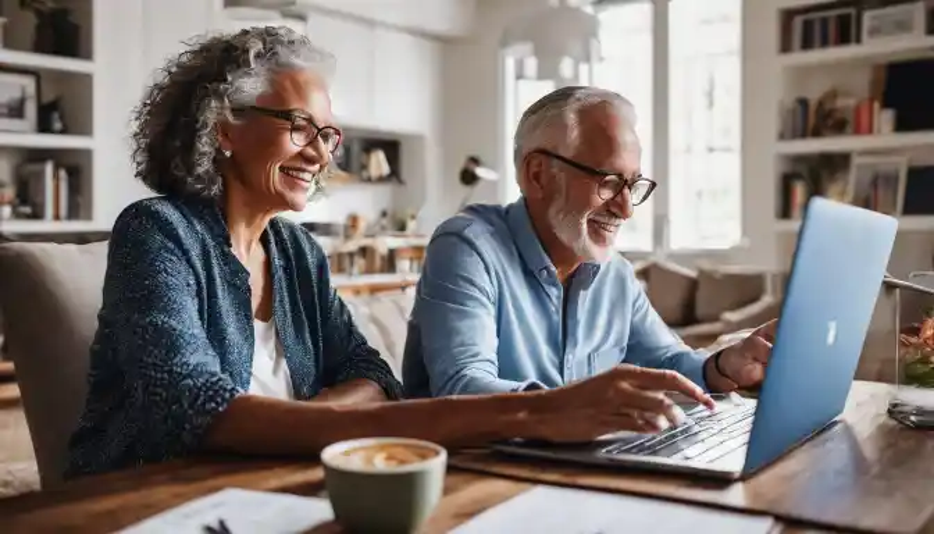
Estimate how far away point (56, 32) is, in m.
4.64
